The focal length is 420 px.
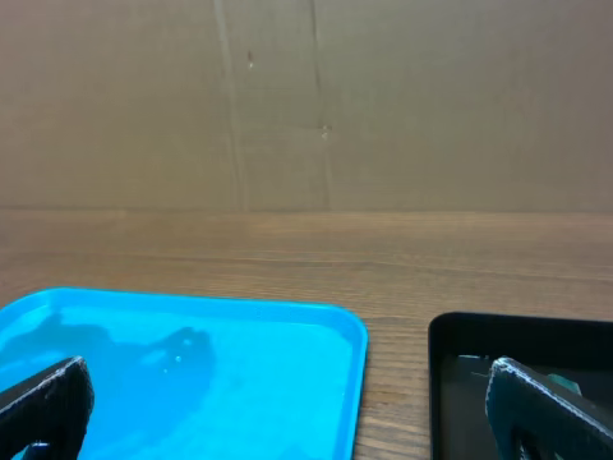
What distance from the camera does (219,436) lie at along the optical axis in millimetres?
297

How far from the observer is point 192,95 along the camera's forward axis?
2.097 feet

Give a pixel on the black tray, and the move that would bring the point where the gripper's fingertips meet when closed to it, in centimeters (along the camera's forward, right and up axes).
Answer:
[560,335], offset (22.3, 19.4, -4.4)

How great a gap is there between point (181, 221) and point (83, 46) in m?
0.326

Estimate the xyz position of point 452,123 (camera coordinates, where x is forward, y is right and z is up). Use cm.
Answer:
(56.0, 19.4, 14.2)

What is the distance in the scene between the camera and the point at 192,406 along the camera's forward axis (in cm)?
32.4

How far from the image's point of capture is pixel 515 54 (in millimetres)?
509

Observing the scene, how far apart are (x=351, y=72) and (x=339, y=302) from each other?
1.045 ft

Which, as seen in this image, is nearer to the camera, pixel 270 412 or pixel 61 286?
pixel 270 412

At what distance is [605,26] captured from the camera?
476mm

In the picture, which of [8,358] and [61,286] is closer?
[8,358]

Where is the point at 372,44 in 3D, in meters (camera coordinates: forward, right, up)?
(0.544, 0.086, 0.243)

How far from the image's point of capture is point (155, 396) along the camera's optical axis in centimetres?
33.6

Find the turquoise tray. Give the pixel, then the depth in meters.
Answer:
(176, 345), 0.392 meters

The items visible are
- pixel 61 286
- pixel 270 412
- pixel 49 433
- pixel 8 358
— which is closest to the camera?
pixel 49 433

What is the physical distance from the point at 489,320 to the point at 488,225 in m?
0.260

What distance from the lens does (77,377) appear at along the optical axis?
0.290 ft

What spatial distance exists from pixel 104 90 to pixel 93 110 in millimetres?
46

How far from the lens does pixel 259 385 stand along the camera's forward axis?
339 millimetres
